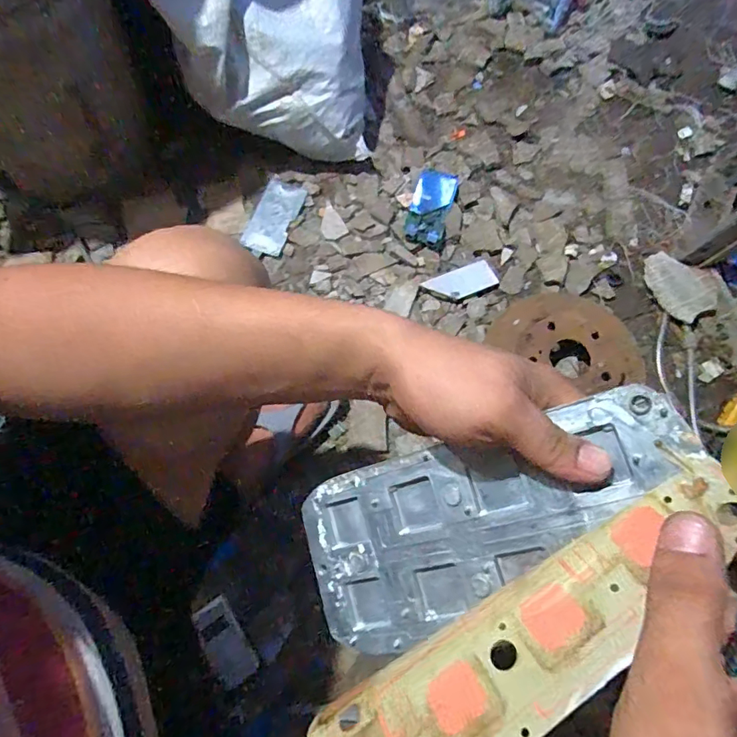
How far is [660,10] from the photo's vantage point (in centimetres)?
104.7

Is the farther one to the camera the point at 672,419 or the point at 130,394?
the point at 130,394

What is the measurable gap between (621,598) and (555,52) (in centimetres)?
117.0

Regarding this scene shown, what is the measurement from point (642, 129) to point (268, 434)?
919 millimetres

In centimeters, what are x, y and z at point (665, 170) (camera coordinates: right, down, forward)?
(56.3, -37.5, 91.6)

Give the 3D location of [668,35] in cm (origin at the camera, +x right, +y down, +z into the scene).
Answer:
(63.1, -70.1, 101.9)

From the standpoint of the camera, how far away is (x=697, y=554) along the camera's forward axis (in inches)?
6.48

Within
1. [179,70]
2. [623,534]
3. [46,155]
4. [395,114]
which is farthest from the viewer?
[395,114]

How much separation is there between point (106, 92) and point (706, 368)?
101.9cm

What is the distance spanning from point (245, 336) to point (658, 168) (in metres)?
0.98

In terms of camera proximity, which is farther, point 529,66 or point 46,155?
point 529,66

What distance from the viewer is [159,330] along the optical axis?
24.7 centimetres

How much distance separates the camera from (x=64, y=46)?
0.67 meters

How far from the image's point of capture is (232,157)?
0.89 m

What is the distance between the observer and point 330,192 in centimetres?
90.7

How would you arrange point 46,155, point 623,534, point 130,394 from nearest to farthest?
point 623,534, point 130,394, point 46,155

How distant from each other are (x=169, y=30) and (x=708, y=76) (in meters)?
1.01

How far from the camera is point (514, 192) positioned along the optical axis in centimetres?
90.2

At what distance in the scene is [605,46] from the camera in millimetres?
1017

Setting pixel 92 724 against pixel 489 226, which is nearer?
pixel 92 724

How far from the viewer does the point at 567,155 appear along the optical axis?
0.92m

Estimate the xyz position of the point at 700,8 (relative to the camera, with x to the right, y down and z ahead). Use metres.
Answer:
(0.716, -0.776, 1.041)

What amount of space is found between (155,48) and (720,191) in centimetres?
95.6
